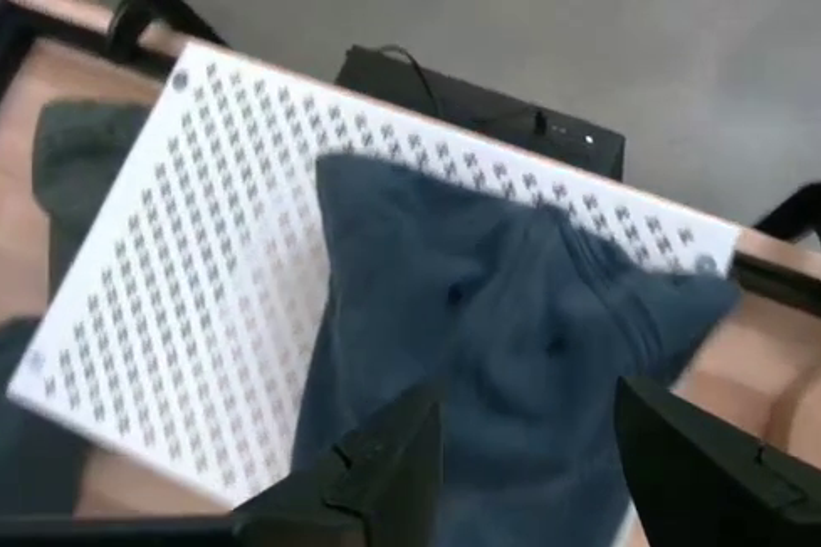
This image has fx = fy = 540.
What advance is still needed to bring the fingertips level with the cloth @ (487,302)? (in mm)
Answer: Approx. 115 mm.
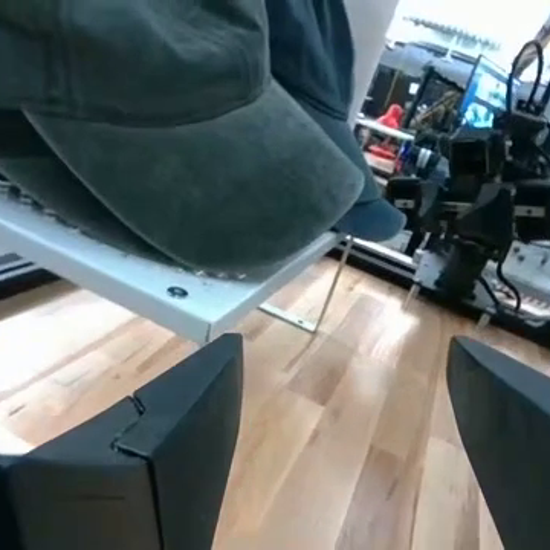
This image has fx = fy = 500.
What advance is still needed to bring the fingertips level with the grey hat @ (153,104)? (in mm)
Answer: Approx. 150 mm.
